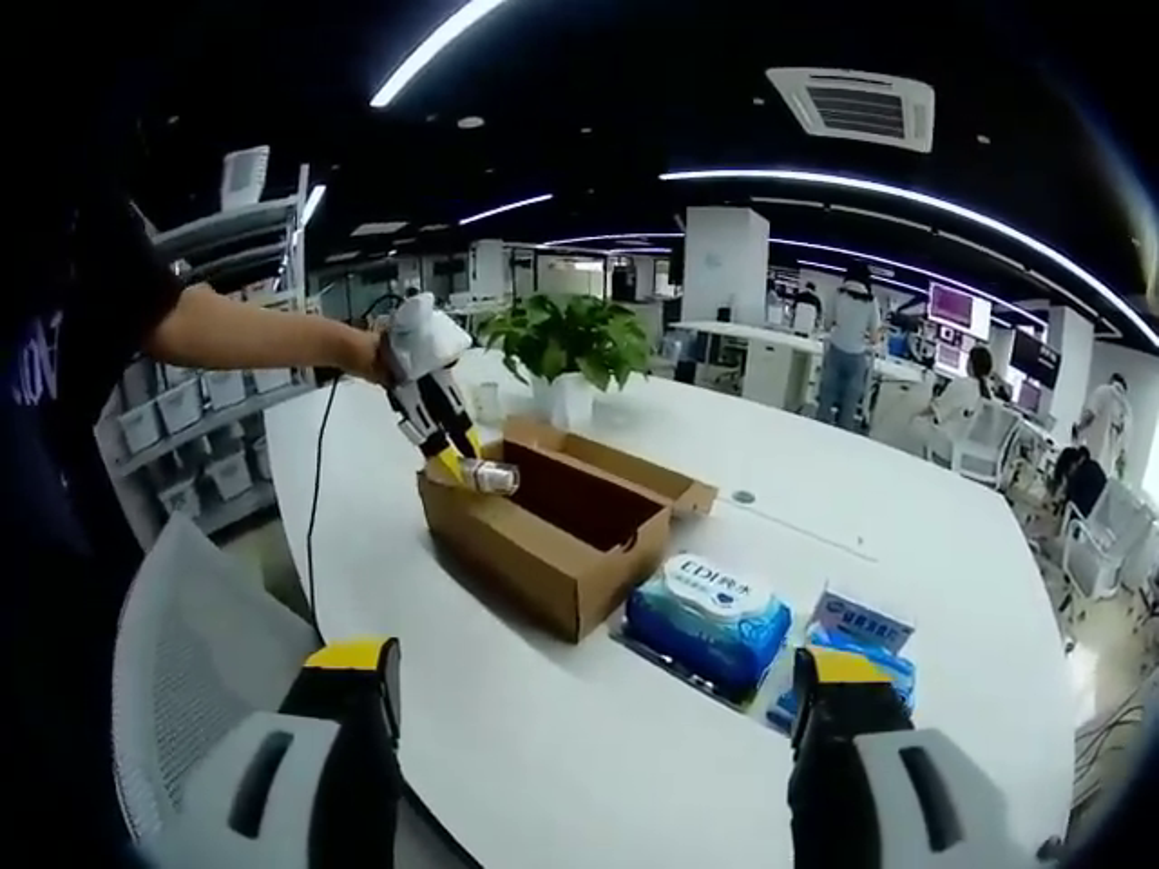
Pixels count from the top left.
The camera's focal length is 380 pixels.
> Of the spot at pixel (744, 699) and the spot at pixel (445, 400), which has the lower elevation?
Of the spot at pixel (744, 699) and the spot at pixel (445, 400), the spot at pixel (744, 699) is lower.
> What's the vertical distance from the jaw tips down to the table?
The fingertips are 20.6 centimetres off the table.
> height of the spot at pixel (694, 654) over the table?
Measured up from the table, the spot at pixel (694, 654) is at 2.3 centimetres.
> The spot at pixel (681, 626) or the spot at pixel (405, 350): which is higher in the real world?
The one that's higher is the spot at pixel (405, 350).
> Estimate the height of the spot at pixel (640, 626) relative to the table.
The spot at pixel (640, 626) is 2.0 centimetres above the table.
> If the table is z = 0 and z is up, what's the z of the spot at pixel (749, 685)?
Measured up from the table, the spot at pixel (749, 685) is at 1.9 centimetres.
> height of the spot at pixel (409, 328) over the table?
Relative to the table, the height of the spot at pixel (409, 328) is 28.6 centimetres.
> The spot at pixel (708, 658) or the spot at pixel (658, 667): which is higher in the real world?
Of the spot at pixel (708, 658) and the spot at pixel (658, 667), the spot at pixel (708, 658) is higher.
